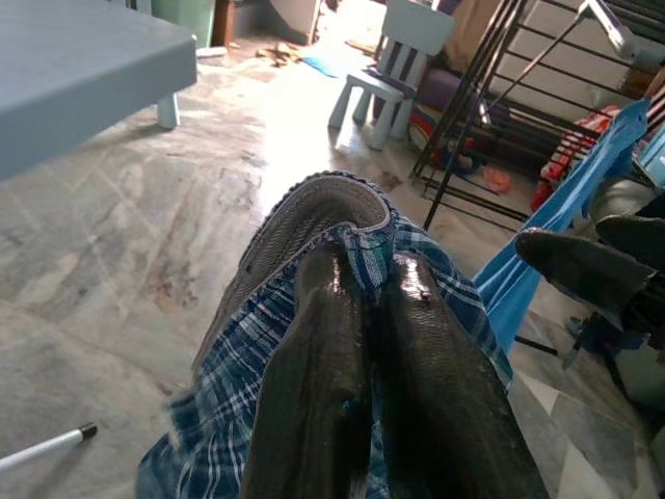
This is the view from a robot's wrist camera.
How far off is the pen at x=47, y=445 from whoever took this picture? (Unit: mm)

Close to 715 millimeters.

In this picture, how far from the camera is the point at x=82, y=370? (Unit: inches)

34.1 inches or so.

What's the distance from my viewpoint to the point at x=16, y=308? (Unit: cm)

About 92.4 centimeters.

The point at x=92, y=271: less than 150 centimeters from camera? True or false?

true

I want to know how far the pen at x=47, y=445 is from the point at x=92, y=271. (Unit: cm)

Approximately 44.6 centimeters.

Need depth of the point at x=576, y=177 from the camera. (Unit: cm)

It's about 60.9 centimeters away.

